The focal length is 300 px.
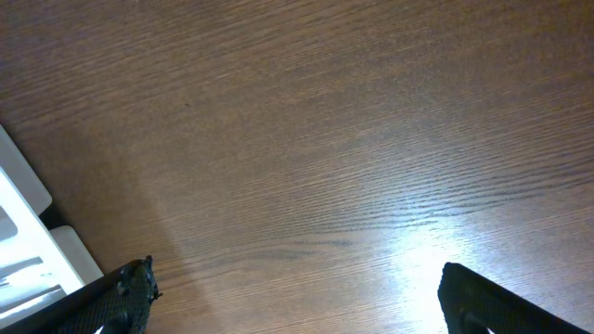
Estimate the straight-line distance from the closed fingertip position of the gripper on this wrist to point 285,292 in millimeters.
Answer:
214

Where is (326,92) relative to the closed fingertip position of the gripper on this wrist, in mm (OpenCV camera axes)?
(25, -92, 138)

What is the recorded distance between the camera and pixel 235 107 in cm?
23.8

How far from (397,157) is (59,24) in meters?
0.279

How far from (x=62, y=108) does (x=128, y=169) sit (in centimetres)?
6.9

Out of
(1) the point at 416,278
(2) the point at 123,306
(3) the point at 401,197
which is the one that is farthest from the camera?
(1) the point at 416,278

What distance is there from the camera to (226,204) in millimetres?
263

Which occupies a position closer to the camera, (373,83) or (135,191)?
(373,83)

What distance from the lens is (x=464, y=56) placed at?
0.730 ft

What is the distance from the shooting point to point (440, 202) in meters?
0.258

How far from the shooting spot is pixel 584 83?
22.6 cm

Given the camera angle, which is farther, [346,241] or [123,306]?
[346,241]

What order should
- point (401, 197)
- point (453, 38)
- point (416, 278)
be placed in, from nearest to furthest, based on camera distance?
point (453, 38) < point (401, 197) < point (416, 278)

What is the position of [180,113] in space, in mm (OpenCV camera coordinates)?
(-91, -42, 240)

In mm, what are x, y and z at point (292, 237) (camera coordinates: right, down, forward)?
(-1, 65, 271)

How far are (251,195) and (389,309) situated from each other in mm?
177

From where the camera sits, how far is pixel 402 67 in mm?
226

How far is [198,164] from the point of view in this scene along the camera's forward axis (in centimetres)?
25.3

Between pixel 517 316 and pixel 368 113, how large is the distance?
0.620 feet

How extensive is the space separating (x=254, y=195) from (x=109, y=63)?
153 millimetres

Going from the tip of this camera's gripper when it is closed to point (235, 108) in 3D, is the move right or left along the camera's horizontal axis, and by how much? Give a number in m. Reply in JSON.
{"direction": "left", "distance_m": 0.046}

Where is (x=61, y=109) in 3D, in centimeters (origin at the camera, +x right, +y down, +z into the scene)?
(-18.8, -4.5, 24.2)

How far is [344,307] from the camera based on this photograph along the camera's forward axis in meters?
0.293

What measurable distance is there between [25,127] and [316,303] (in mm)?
299

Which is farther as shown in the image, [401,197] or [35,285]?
[35,285]

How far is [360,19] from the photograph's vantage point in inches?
8.53

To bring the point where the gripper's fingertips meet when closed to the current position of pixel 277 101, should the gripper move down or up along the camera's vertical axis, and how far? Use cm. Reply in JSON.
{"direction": "up", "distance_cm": 8.5}
